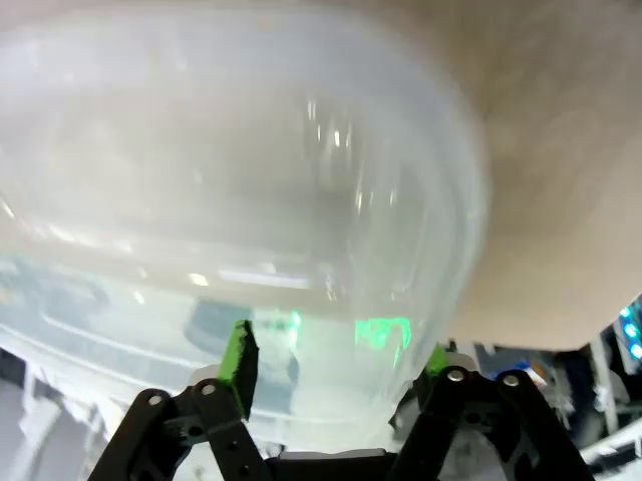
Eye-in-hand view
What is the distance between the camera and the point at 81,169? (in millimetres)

191

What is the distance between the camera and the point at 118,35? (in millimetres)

127

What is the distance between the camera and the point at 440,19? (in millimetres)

112

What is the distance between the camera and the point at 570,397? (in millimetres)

1427

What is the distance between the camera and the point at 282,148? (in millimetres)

166

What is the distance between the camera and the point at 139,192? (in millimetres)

199

